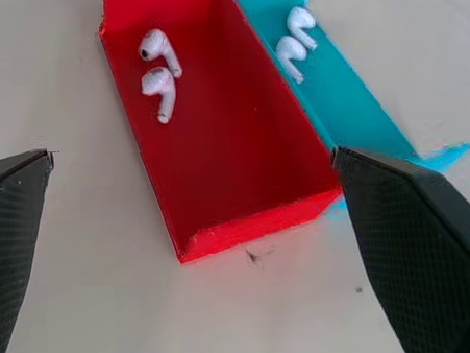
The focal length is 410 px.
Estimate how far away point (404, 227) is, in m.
0.073
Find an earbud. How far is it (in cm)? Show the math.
Position in the image: (157, 80)
Edge pixels: (149, 71), (172, 110)
Size in pixels = sqrt((172 - 149)^2 + (110 - 71)^2) = 45 px
True size: about 2.9 cm
Depth = focal length * true size / size in pixels = 410 * 2.9 / 45 = 26.4 cm
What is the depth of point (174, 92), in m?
0.269
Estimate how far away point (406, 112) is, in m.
0.285
